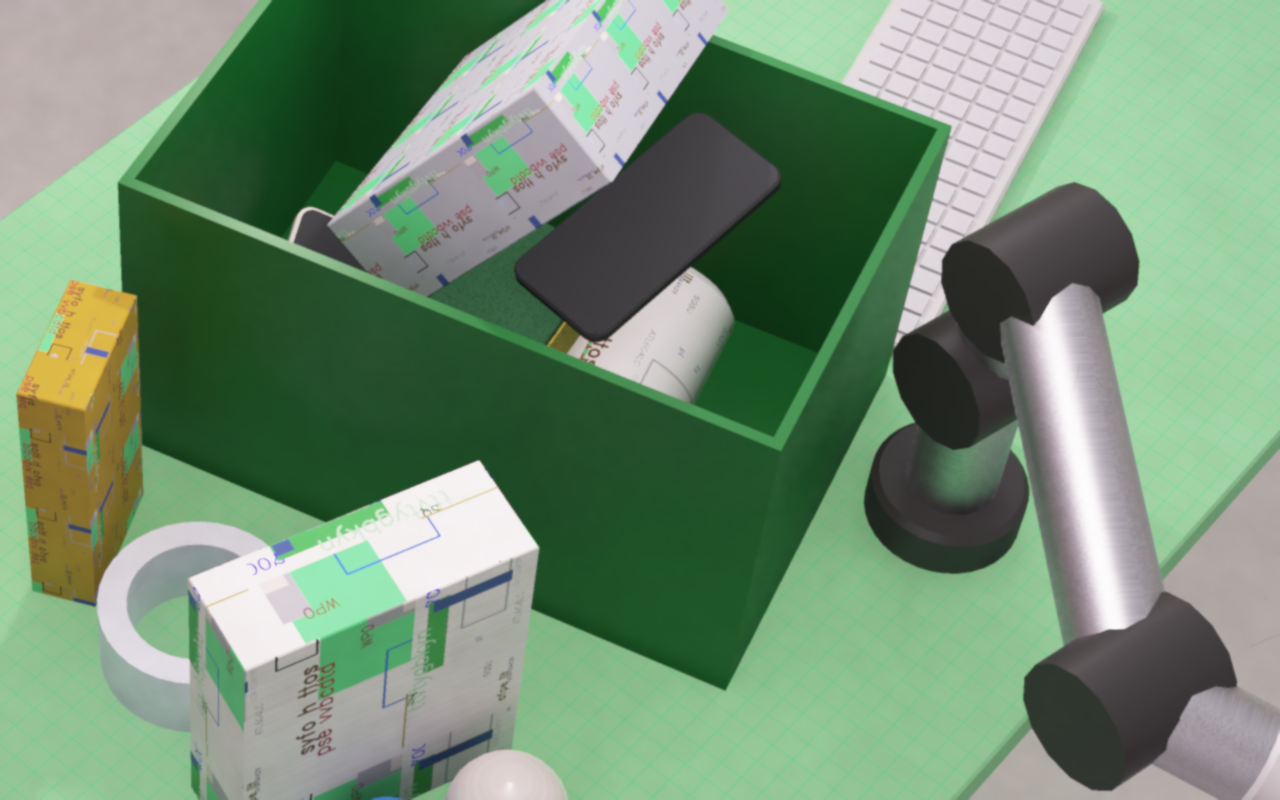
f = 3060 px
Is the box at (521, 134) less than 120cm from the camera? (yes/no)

no

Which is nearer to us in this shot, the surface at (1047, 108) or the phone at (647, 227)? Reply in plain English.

Of the surface at (1047, 108) and the phone at (647, 227), the one in front from the camera's view is the phone at (647, 227).

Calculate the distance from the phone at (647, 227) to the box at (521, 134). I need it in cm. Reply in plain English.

The distance separating the phone at (647, 227) and the box at (521, 134) is roughly 15cm.

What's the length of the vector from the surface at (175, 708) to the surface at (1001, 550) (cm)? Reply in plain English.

Measured in 3D, the distance from the surface at (175, 708) to the surface at (1001, 550) is 49cm.

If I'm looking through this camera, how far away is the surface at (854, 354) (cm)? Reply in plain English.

In this image, the depth of the surface at (854, 354) is roughly 169cm.

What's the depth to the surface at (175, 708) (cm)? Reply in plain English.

The surface at (175, 708) lies at roughly 165cm from the camera.

